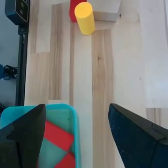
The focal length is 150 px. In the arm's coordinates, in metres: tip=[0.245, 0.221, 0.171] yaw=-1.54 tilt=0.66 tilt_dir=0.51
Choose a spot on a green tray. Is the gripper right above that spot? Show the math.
Green tray: pixel (12, 114)
Where the gripper would land: (101, 115)
Error right in the image ≈ -0.140 m
Error up in the image ≈ 0.001 m
Image right, in the arm's axes = (cos(yaw), sin(yaw)) = (cos(-1.54), sin(-1.54)) = (0.031, -1.000)
Image up, in the arm's axes = (-sin(yaw), cos(yaw)) = (1.000, 0.031)
Move = error right · image right + error up · image up = -0.140 · (0.031, -1.000) + 0.001 · (1.000, 0.031) = (-0.003, 0.140) m
Goal = tip + move = (0.245, 0.221) + (-0.003, 0.140) = (0.242, 0.361) m
Distance to move = √((-0.003)² + 0.140²) = 0.140 m
Lined up (within 0.02 m)? 0.140 ≥ 0.02, so no
